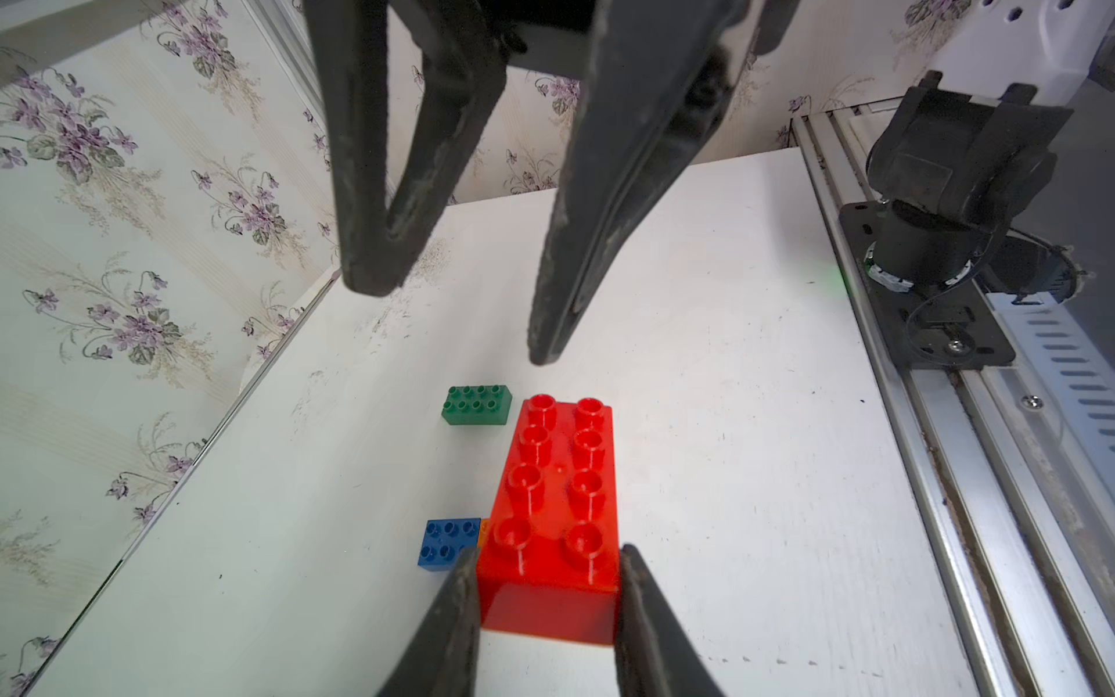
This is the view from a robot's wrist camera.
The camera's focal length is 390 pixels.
The true width of the red lego brick at x=547, y=567 is 3 centimetres.
Ranking the green brick at x=478, y=405 and the red lego brick at x=547, y=567 by depth, the farther comes out as the green brick.
The distance separating the green brick at x=478, y=405 and the red lego brick at x=547, y=567 is roughly 31 centimetres.
